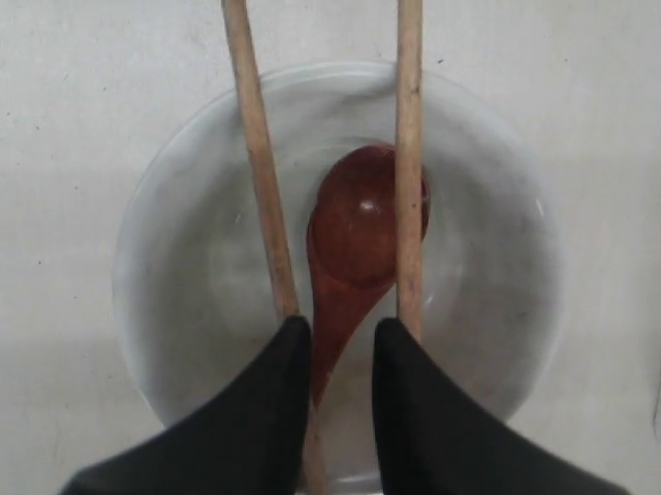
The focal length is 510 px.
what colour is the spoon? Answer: dark reddish brown
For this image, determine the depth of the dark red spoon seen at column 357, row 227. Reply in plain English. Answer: Looks like 6.6 inches.
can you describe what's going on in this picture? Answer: a pale round bowl sits on a light surface with a dark reddish-brown spoon inside it. two long thin sticks reach across the bowl, and the black fingers of a gripper come in from the bottom of the view.
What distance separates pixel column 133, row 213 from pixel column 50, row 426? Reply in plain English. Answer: Best guess: 4.7 inches.
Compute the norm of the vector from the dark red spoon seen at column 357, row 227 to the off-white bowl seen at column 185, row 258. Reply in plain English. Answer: They're about 2.2 inches apart.
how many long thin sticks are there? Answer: there are two long thin sticks.
